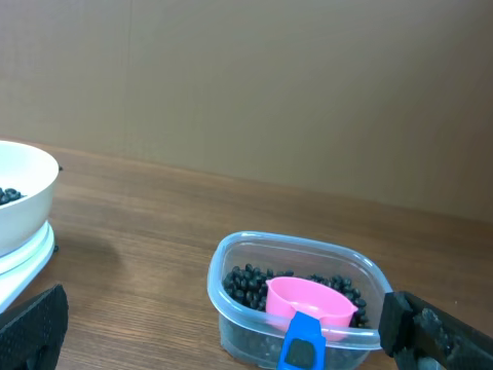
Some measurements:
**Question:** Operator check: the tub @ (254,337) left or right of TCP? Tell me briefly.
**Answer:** Looks like right.

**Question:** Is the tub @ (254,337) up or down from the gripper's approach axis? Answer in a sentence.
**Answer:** Shift down.

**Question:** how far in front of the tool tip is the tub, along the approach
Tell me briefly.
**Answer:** 112 millimetres forward.

